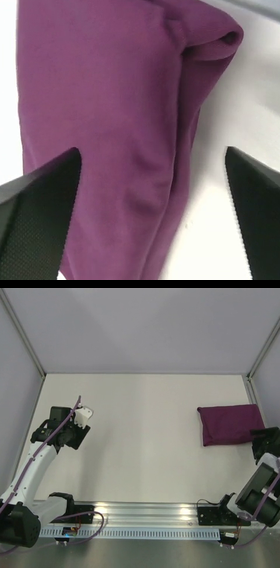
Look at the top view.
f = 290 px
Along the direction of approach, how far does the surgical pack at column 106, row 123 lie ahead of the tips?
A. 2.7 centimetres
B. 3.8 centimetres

B

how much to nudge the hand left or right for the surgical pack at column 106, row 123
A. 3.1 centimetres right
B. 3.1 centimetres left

B

